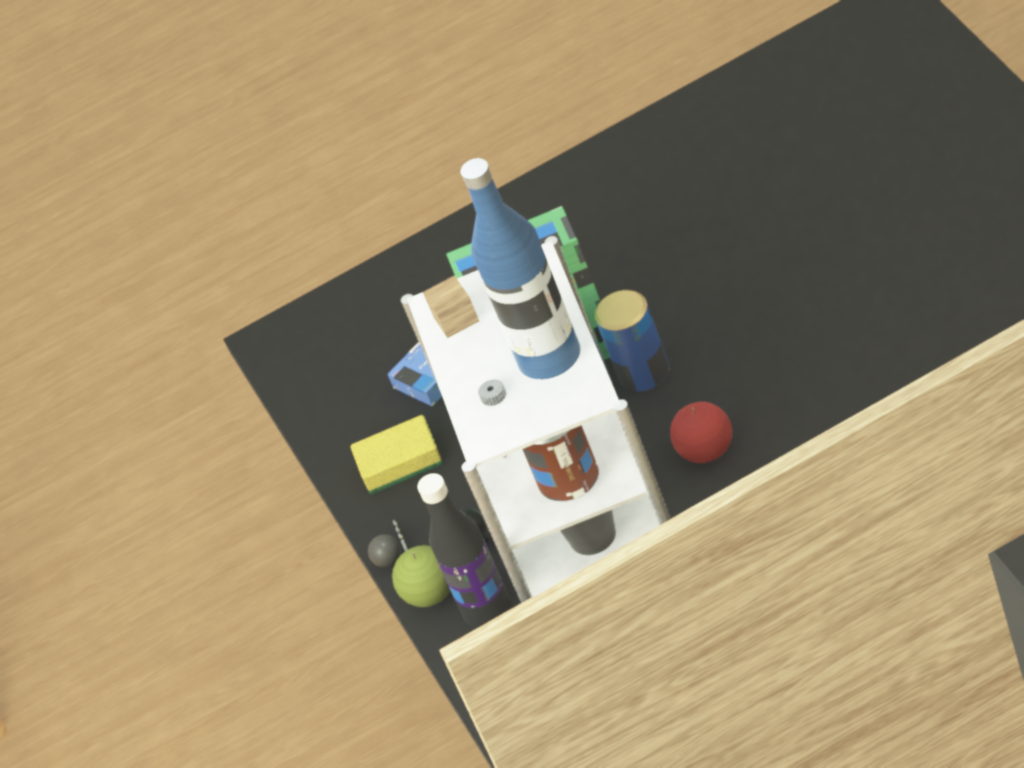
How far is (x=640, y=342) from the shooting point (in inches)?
163.75

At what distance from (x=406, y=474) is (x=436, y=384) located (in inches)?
5.42

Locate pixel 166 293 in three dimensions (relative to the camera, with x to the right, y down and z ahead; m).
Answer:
(-0.566, -0.148, 5.570)

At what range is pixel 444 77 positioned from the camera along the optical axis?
5.744 meters

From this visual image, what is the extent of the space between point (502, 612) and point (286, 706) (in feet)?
3.083

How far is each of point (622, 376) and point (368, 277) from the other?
1.511 ft

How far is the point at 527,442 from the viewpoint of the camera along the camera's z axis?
149.51 inches

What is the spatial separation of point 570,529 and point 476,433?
0.242m

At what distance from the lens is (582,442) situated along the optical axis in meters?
3.880

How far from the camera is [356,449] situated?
4247 millimetres

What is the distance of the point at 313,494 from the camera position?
5.164m

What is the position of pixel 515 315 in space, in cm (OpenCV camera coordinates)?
(0.4, -7.6, 378.2)

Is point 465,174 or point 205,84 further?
point 205,84

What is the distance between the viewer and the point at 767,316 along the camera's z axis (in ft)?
13.944

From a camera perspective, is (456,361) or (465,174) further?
(456,361)

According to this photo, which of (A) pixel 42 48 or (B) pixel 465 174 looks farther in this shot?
(A) pixel 42 48

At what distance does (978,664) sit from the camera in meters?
3.892
